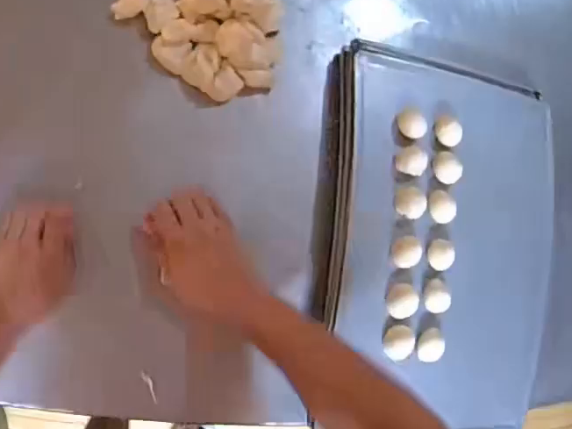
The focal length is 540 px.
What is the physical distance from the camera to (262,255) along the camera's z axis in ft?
2.119

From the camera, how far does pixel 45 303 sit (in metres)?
0.530

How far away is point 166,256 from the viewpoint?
1.849ft

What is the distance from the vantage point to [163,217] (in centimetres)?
56.1

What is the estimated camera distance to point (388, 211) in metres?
0.643

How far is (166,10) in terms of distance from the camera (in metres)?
0.604

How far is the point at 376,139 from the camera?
25.37 inches
